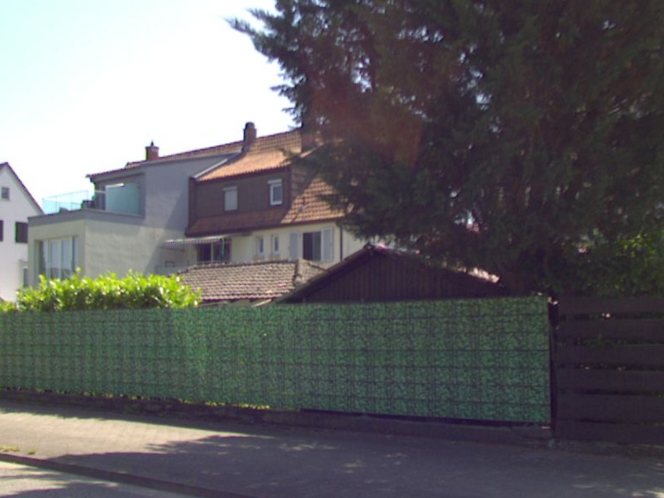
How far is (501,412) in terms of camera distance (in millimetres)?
10192

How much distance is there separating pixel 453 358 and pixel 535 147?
2.97 meters

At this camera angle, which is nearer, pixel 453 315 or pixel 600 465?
pixel 600 465

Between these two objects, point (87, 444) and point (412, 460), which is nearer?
point (412, 460)

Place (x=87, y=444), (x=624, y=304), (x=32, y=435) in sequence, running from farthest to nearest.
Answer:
(x=32, y=435)
(x=87, y=444)
(x=624, y=304)

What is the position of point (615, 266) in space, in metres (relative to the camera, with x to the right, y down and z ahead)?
(3.16, 0.20, 10.12)

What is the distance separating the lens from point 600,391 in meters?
9.53

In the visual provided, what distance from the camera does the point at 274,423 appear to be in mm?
12043

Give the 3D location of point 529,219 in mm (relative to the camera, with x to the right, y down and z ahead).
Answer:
(1881, -265, 8636)

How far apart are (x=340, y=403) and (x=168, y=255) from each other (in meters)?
31.6

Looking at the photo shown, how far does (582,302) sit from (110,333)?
802cm

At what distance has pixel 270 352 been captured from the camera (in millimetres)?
12295

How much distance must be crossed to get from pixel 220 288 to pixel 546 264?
17219 millimetres

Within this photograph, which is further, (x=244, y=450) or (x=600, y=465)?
(x=244, y=450)

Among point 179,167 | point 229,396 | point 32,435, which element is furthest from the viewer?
point 179,167

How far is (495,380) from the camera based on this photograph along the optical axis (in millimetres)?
10236

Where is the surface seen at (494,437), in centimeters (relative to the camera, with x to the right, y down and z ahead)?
(185, 210, 1009)

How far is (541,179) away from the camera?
838 cm

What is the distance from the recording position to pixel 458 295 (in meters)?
11.5

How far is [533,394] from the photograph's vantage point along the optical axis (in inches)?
393

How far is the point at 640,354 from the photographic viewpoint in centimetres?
924

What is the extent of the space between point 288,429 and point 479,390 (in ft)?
9.49

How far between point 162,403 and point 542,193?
23.5 ft
